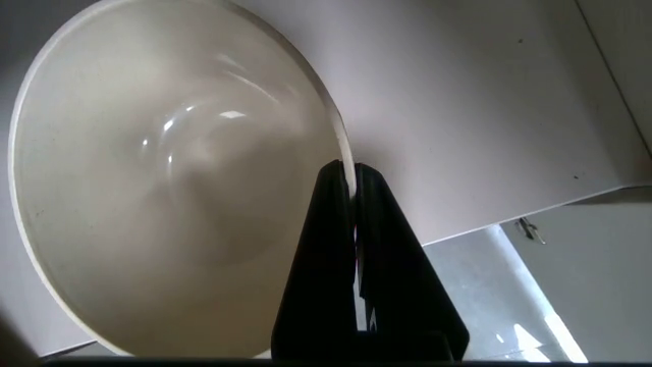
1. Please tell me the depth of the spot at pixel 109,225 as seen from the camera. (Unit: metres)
0.172 m
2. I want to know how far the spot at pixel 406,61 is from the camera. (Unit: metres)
0.182 m
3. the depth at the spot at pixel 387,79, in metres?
0.184 m
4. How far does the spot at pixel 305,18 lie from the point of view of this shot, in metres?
0.200 m
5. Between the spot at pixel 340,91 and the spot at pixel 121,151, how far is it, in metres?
0.123 m
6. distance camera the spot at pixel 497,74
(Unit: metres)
0.172 m
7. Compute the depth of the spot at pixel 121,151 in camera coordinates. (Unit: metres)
0.177 m
